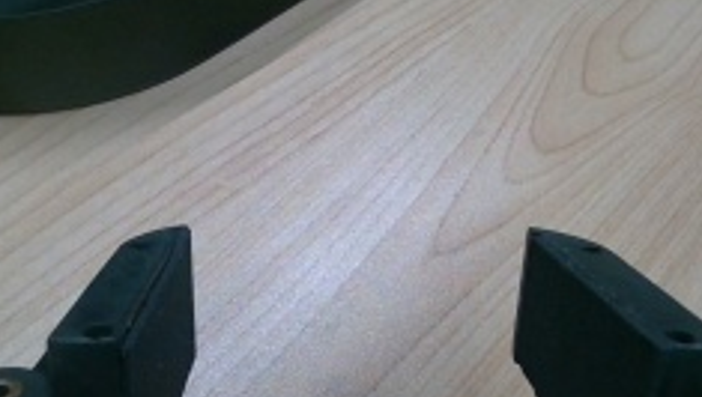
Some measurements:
- please estimate depth for the spot at (231, 34)
- 0.197 m
- Which sits in front relative to the camera, the spot at (697, 162) or the spot at (132, 380)?
- the spot at (132, 380)
- Looking at this photo, what's the depth of the spot at (688, 353)?
- 0.068 m
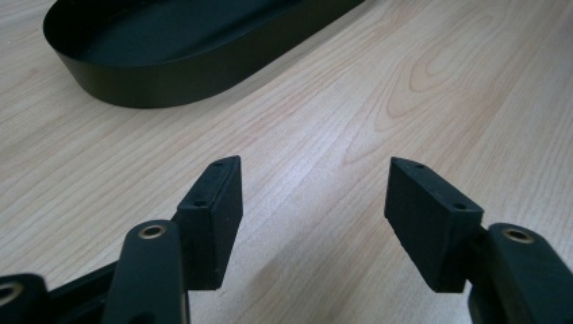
- please estimate depth for the spot at (535, 161)
- 0.150 m
- Which sits in front relative to the camera, the spot at (347, 212) or the spot at (133, 49)?
- the spot at (347, 212)
- Looking at this photo, what's the depth of the spot at (211, 277)?
- 0.075 m
